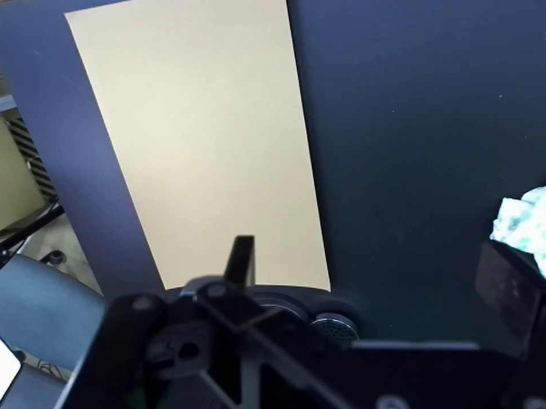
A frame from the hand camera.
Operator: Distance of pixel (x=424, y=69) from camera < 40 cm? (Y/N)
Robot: N
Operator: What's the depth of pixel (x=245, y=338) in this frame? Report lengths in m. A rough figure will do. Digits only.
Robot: 0.09
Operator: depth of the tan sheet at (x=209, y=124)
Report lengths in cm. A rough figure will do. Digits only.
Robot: 59
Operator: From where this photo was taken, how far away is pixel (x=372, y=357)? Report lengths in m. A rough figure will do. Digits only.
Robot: 0.09
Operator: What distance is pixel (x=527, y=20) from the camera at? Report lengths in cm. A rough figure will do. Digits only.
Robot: 44
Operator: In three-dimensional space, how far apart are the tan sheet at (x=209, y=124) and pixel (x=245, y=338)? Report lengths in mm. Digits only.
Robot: 525
